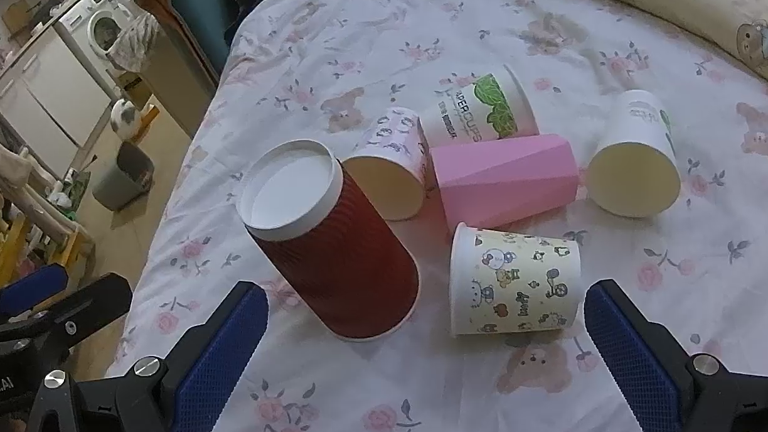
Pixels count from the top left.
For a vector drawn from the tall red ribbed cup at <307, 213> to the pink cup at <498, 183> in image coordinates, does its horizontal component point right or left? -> Right
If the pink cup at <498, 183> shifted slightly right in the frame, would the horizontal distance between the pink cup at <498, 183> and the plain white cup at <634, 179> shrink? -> Yes
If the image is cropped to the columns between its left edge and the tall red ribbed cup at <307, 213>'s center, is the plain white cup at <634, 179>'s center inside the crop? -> No
